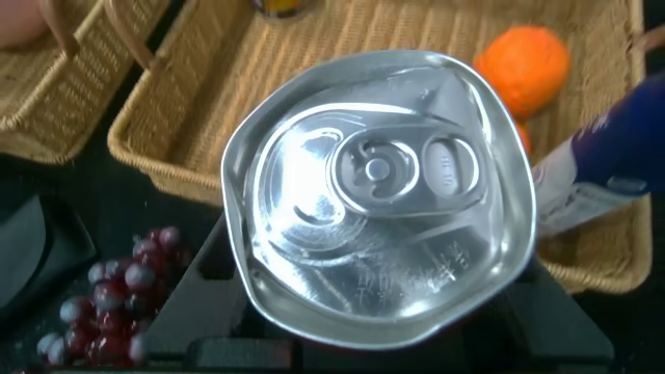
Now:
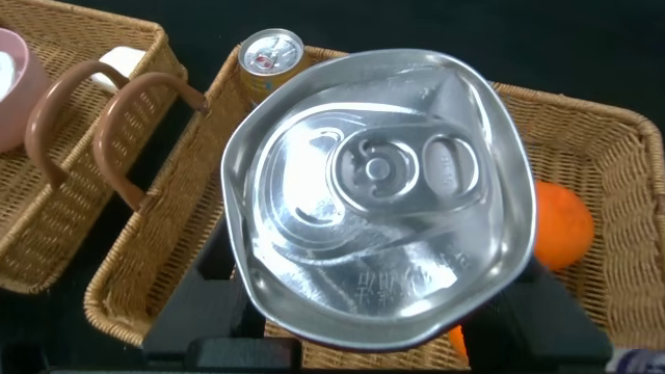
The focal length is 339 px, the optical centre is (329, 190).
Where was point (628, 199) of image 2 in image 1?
[607, 50]
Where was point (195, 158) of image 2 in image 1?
[198, 33]
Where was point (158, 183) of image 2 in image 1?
[165, 46]
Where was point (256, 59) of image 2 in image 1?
out of view
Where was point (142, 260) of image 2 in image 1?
[156, 121]
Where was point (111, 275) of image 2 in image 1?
[129, 124]
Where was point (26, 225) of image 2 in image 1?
[48, 89]
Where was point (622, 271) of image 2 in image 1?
[597, 113]
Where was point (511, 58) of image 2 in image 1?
out of view
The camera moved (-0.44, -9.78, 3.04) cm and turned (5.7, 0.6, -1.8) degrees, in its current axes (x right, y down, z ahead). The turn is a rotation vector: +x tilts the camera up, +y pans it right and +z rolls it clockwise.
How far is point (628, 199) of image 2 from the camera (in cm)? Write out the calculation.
In image 1: (607, 50)
Lens distortion: small
With the camera's turn undone = (607, 50) rotated by (-5.7, -0.6, 1.8) degrees = (596, 97)
Shift in y = 97 - 199 = -102 px
Pixels from centre = 97 - 190 = -93 px
Depth = (focal length · move down - pixels from centre · move ahead) / shift = (339 · (-9.78) - (-93) · 3.04) / (-102) = (-3315.42 - (-282.72)) / (-102) = -3032.7 / (-102) = 29.7 cm
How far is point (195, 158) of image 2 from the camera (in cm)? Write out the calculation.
In image 1: (198, 33)
Lens distortion: small
With the camera's turn undone = (198, 33) rotated by (-5.7, -0.6, 1.8) degrees = (204, 68)
Shift in y = 68 - 158 = -90 px
Pixels from centre = 68 - 190 = -122 px
Depth = (focal length · move down - pixels from centre · move ahead) / shift = (339 · (-9.78) - (-122) · 3.04) / (-90) = (-3315.42 - (-370.88)) / (-90) = -2944.54 / (-90) = 32.7 cm
